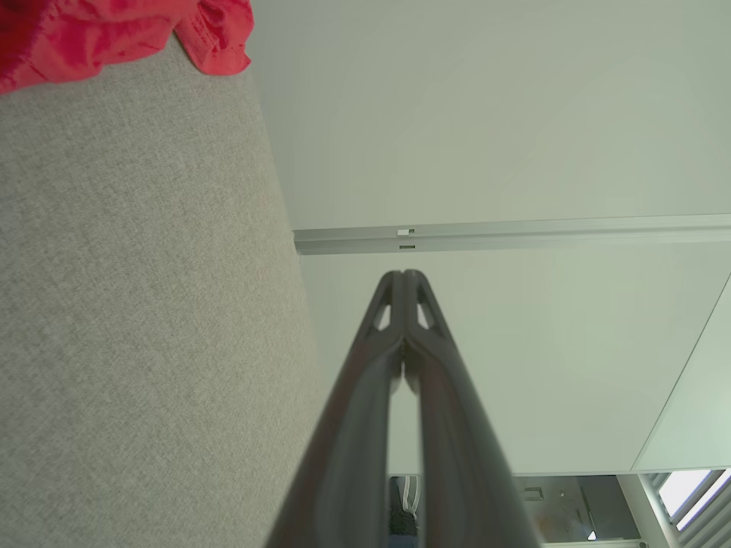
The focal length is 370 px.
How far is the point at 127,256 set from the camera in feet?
0.586

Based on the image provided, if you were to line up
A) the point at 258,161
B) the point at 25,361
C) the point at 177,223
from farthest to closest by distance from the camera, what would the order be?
the point at 258,161, the point at 177,223, the point at 25,361

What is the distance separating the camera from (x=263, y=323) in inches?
12.69

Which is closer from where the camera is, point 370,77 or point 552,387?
point 370,77

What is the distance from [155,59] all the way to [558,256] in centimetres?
74.0

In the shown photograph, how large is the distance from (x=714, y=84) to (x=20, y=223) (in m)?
0.828

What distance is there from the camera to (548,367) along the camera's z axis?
0.915 metres

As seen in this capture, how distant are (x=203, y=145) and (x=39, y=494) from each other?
0.195 meters

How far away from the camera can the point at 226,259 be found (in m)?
0.265

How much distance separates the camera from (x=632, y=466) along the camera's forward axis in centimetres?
110.1

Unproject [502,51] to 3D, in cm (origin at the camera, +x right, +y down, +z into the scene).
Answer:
(21.4, -34.7, 54.5)

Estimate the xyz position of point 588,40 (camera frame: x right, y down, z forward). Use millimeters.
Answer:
(339, -356, 518)

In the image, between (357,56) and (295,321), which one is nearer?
(295,321)

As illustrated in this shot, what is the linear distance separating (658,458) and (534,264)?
2.882 ft

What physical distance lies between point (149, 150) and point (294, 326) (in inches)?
9.77

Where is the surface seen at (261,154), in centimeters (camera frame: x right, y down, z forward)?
(-9.3, -10.9, 33.6)

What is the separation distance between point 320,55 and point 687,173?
667 millimetres

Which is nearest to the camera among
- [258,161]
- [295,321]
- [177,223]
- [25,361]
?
[25,361]

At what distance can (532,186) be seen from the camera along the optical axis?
2.181 feet

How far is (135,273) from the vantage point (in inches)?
7.24

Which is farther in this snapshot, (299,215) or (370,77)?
(299,215)

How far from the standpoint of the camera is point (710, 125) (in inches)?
21.67

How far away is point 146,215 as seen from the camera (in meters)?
0.191
